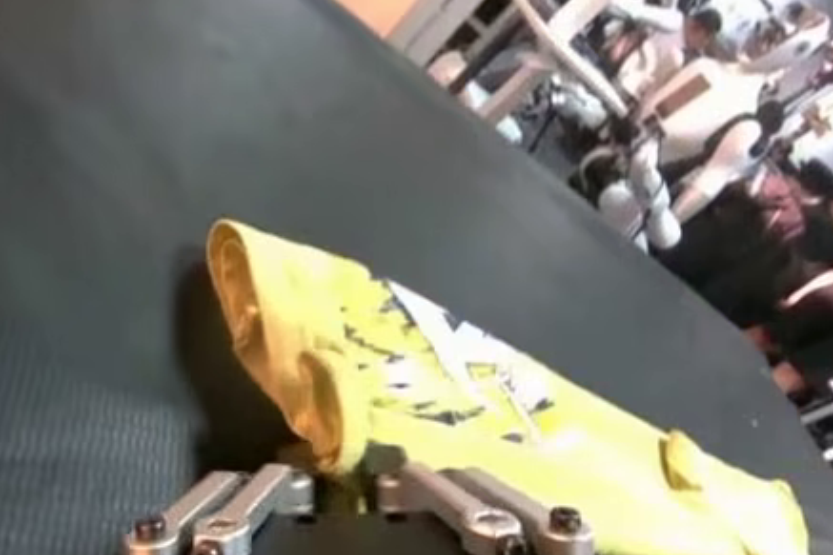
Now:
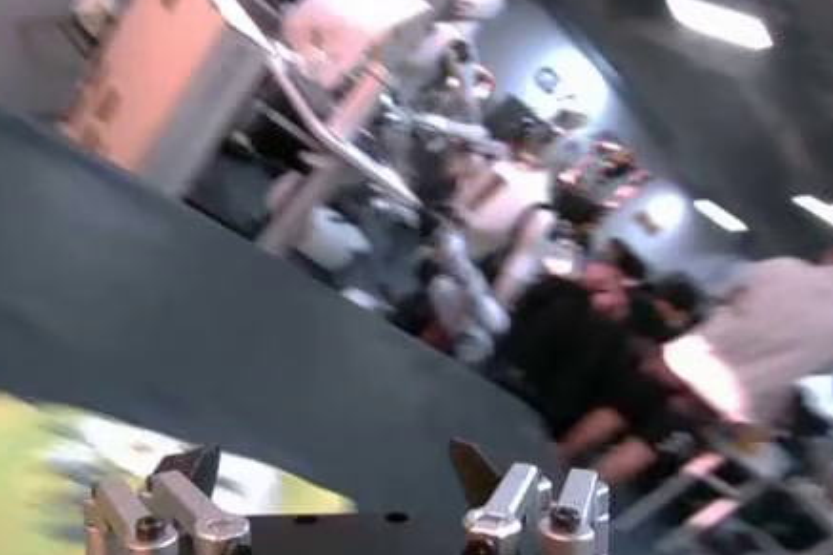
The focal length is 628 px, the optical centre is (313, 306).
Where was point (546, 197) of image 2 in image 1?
[755, 106]
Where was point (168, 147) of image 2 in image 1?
[400, 45]
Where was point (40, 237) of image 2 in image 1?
[469, 194]
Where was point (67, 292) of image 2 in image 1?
[502, 249]
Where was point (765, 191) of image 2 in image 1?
out of view
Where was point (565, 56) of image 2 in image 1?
out of view
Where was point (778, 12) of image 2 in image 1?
out of view
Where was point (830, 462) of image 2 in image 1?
out of view
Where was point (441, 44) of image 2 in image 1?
out of view
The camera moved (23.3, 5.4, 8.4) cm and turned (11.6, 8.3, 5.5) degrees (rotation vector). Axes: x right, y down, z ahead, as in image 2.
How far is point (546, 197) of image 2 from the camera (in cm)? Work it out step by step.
In image 1: (755, 106)
Lens distortion: small
With the camera's turn undone = (755, 106) rotated by (-11.6, -8.3, -5.5) degrees = (603, 218)
Disparity in x = 603 − 546 = 57 px
Pixels from centre = 603 − 313 = 290 px
Depth = (focal length × move right − pixels from centre × move ahead) / disparity = (628 × 23.3 − 290 × 8.4) / 57 = (14632.4 − 2436) / 57 = 12196.4 / 57 = 214.0 cm
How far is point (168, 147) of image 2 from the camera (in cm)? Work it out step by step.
In image 1: (400, 45)
Lens distortion: small
With the camera's turn undone = (400, 45) rotated by (-11.6, -8.3, -5.5) degrees = (288, 183)
Disparity in x = 288 − 168 = 120 px
Pixels from centre = 288 − 313 = -25 px
Depth = (focal length × move right − pixels from centre × move ahead) / disparity = (628 × 23.3 − (-25) × 8.4) / 120 = (14632.4 − (-210)) / 120 = 14842.4 / 120 = 123.7 cm
